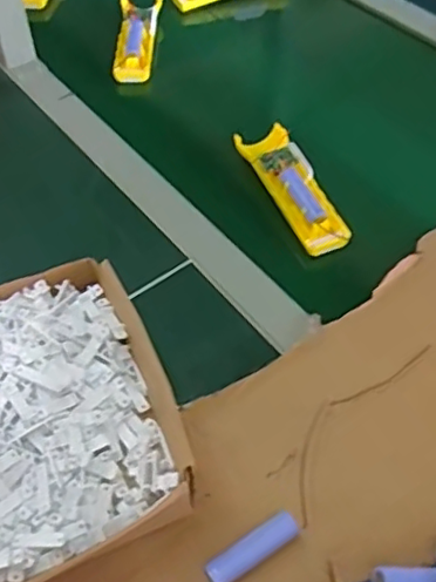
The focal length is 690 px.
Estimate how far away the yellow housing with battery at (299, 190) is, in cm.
68.6
